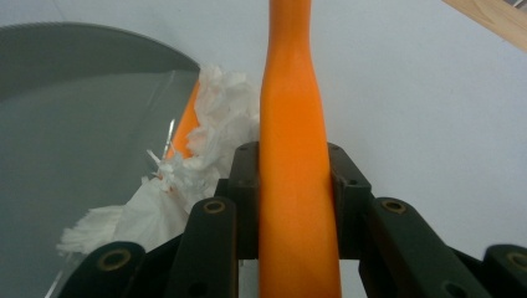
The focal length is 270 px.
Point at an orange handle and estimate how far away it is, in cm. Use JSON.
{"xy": [298, 248], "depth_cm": 7.3}
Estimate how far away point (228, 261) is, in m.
0.05
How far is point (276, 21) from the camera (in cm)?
10.9
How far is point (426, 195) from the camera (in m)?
0.16
